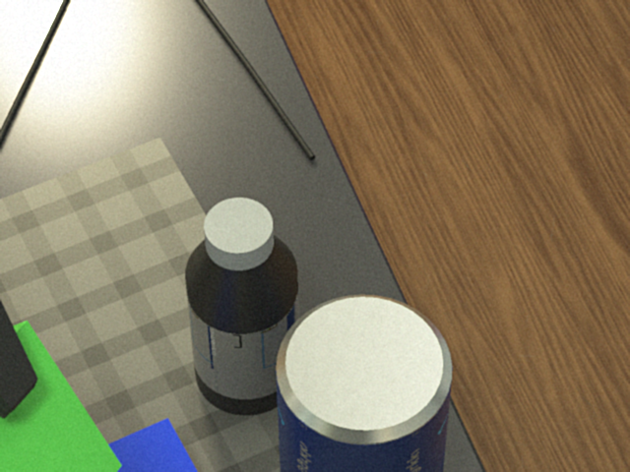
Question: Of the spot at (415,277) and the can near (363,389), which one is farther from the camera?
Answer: spot at (415,277)

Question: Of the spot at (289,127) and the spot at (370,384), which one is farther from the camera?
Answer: spot at (289,127)

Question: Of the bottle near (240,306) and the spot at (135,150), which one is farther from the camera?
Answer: spot at (135,150)

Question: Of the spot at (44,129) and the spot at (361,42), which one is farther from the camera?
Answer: spot at (361,42)

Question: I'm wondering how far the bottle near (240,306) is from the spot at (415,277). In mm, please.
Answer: 915

